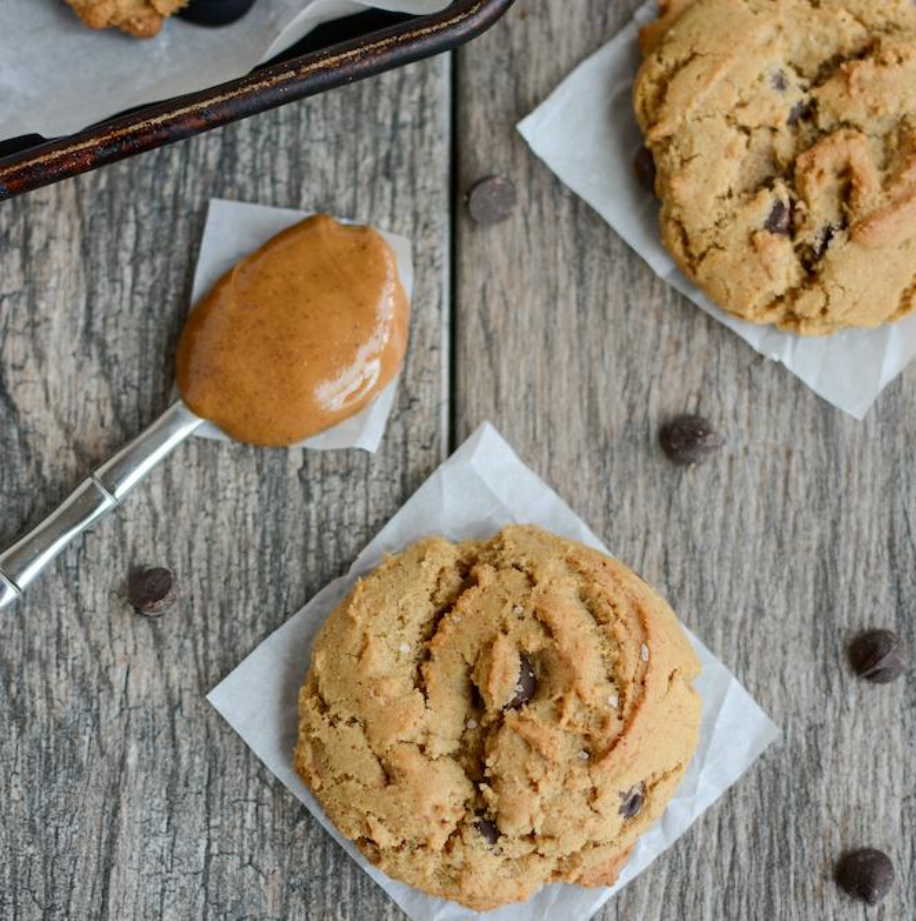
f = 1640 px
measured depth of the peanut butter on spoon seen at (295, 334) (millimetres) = 334
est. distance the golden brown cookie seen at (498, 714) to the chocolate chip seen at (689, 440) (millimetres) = 72
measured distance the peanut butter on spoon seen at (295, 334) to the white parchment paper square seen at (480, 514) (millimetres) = 54
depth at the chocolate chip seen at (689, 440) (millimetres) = 344
